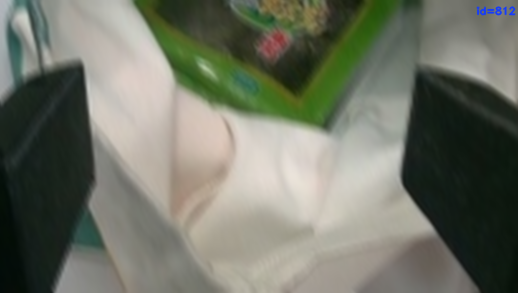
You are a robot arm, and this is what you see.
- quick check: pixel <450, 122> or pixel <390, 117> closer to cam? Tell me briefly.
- Pixel <450, 122>, by the look of it.
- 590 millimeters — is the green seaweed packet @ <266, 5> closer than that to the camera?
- yes
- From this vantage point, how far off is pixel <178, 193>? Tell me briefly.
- About 188 millimeters from the camera.
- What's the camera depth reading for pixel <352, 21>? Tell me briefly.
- Roughly 272 millimeters.
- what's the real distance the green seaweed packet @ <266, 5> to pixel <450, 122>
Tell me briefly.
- About 182 millimeters.
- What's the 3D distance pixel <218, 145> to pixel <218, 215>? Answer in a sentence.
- They're about 25 millimeters apart.
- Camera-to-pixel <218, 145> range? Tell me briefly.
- 196 millimeters.
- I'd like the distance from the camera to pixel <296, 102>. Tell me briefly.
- Roughly 239 millimeters from the viewpoint.
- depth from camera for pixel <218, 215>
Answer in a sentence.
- I'd estimate 187 millimeters.
